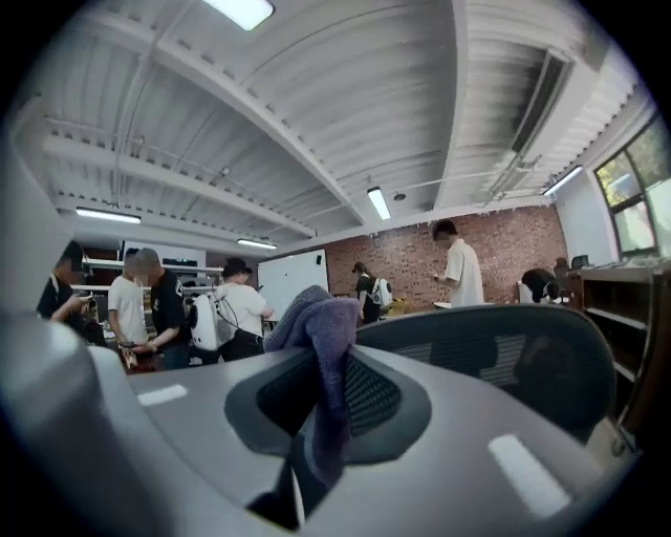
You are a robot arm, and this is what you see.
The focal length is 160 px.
* **depth difference (point (329,330) farther than point (412,383)):** 0.035 m.
* **point (334,385) depth:** 0.081 m.
* **point (229,365) depth from viewpoint:** 0.058 m.
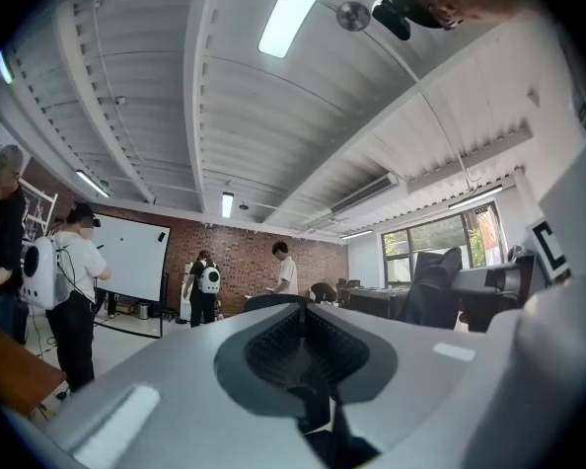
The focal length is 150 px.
* **depth difference (point (272,97) farther than point (362,331)):** 1.164 m.
* **point (256,349) depth:** 0.065 m.
* **point (263,350) depth from viewpoint:** 0.069 m.
